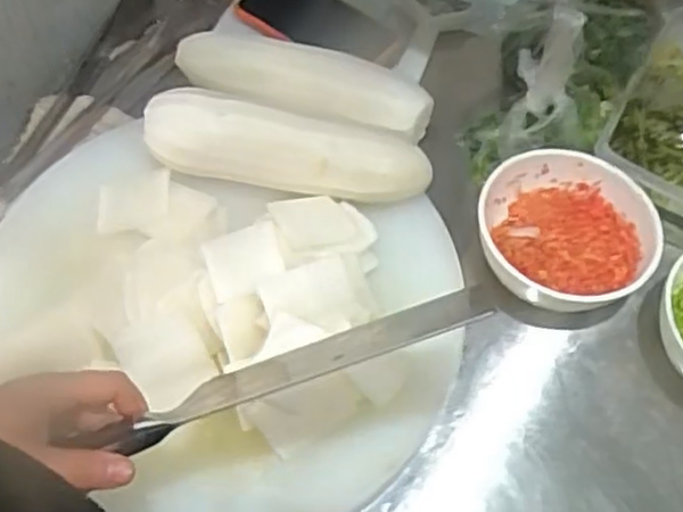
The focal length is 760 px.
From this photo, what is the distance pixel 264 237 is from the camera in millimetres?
534

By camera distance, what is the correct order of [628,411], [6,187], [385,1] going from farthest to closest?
[385,1] > [6,187] > [628,411]

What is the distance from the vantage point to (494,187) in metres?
0.625

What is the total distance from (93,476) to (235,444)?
0.129 meters

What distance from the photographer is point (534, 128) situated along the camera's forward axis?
62.9cm

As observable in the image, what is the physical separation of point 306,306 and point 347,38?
1.165ft

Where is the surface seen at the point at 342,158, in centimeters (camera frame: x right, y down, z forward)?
(0.0, -7.7, 59.4)

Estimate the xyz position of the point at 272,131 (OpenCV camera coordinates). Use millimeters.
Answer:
(-54, -98, 588)

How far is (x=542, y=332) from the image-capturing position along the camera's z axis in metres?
0.611

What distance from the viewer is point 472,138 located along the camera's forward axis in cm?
69.7

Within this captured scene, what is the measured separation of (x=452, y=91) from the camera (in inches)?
31.06

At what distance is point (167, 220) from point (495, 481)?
31.7 cm

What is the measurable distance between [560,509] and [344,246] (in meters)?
0.242

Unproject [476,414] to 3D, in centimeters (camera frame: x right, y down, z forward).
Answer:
(10.1, 11.8, 57.4)

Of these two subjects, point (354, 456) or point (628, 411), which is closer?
point (354, 456)

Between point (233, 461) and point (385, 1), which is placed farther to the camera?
point (385, 1)

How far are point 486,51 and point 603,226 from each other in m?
0.256

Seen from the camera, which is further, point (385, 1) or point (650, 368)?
point (385, 1)

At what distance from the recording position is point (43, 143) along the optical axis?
0.687 metres

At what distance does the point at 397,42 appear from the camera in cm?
74.7

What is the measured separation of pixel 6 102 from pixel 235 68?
8.73 inches

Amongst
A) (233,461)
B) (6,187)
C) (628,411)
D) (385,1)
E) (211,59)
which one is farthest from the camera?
(385,1)

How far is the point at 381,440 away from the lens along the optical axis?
1.758ft
